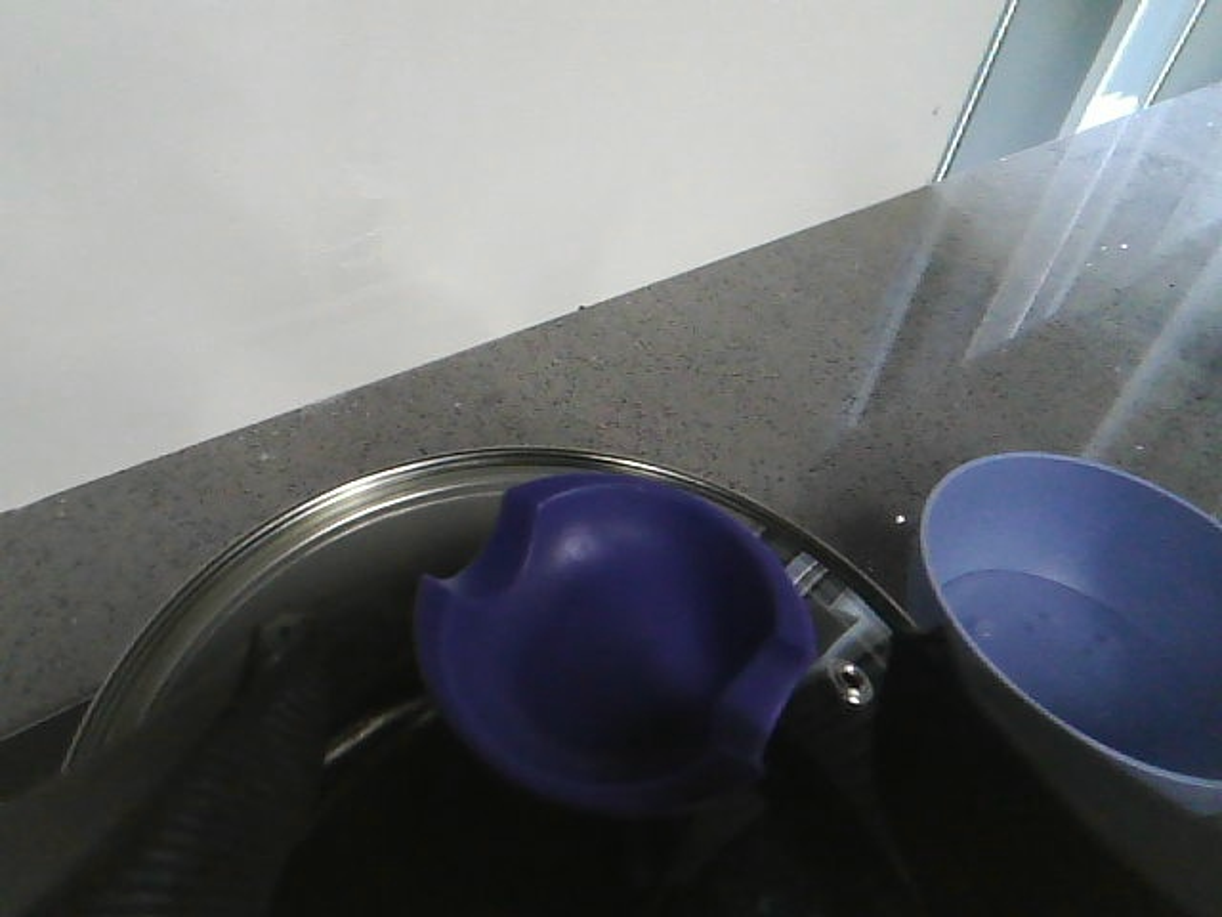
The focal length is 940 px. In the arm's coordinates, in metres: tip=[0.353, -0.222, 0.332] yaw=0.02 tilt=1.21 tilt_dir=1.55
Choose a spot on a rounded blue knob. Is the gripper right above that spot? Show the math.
Rounded blue knob: pixel (611, 640)
Going straight down, the gripper lands at: (587, 764)
Offset right in the image ~ 0.003 m
Offset up in the image ~ 0.021 m
Image right, in the arm's axes = (cos(yaw), sin(yaw)) = (cos(0.02), sin(0.02)) = (1.000, 0.020)
Image up, in the arm's axes = (-sin(yaw), cos(yaw)) = (-0.020, 1.000)
Move = offset right * image right + offset up * image up = 0.003 * (1.000, 0.020) + 0.021 * (-0.020, 1.000) = (0.003, 0.021) m
Goal = tip + move = (0.353, -0.222) + (0.003, 0.021) = (0.356, -0.201) m
Length of the move = sqrt(0.003**2 + 0.021**2) = 0.021 m
Lined up (within 0.02 m)? 0.021 >= 0.02, so no
